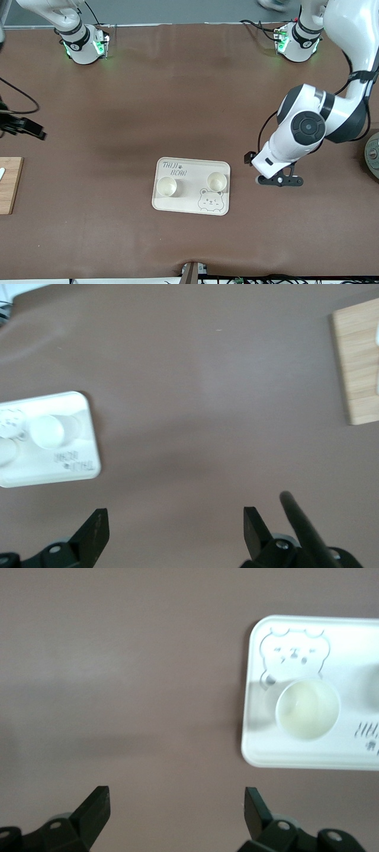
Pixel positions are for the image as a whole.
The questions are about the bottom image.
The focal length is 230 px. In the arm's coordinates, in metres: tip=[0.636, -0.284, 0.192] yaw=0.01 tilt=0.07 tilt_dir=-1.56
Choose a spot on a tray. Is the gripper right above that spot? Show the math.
Tray: pixel (266, 752)
Spot straight below the gripper: (184, 732)
Error right in the picture ≈ 0.128 m
Error up in the picture ≈ -0.033 m
Picture right, in the arm's axes = (cos(yaw), sin(yaw)) = (cos(0.01), sin(0.01)) = (1.000, 0.010)
Picture up, in the arm's axes = (-sin(yaw), cos(yaw)) = (-0.010, 1.000)
Move = error right · picture right + error up · picture up = 0.128 · (1.000, 0.010) + (-0.033) · (-0.010, 1.000) = (0.128, -0.032) m
Target = tip + move = (0.636, -0.284) + (0.128, -0.032) = (0.764, -0.316) m
Length of the move = √(0.128² + (-0.032)²) = 0.132 m
Lined up (within 0.02 m)? 0.132 ≥ 0.02, so no
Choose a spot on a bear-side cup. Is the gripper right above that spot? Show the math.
Bear-side cup: pixel (308, 710)
Spot straight below the gripper: (184, 732)
Error right in the picture ≈ 0.189 m
Error up in the picture ≈ 0.032 m
Picture right, in the arm's axes = (cos(yaw), sin(yaw)) = (cos(0.01), sin(0.01)) = (1.000, 0.010)
Picture up, in the arm's axes = (-sin(yaw), cos(yaw)) = (-0.010, 1.000)
Move = error right · picture right + error up · picture up = 0.189 · (1.000, 0.010) + 0.032 · (-0.010, 1.000) = (0.189, 0.034) m
Target = tip + move = (0.636, -0.284) + (0.189, 0.034) = (0.825, -0.250) m
Length of the move = √(0.189² + 0.034²) = 0.192 m
Lined up (within 0.02 m)? 0.192 ≥ 0.02, so no
